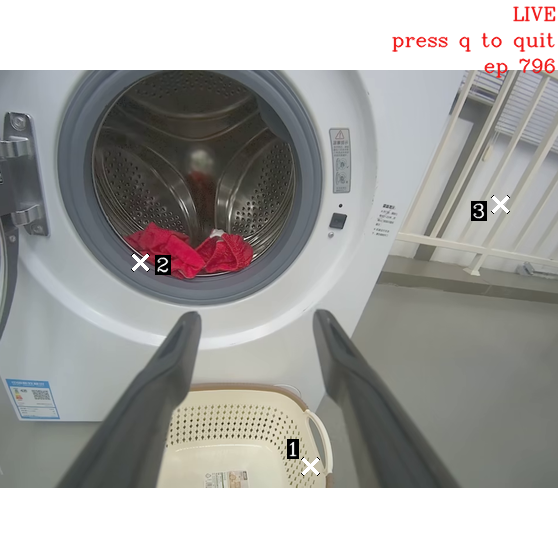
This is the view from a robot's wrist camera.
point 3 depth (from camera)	1566 mm
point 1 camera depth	457 mm
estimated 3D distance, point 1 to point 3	1724 mm
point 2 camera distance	434 mm
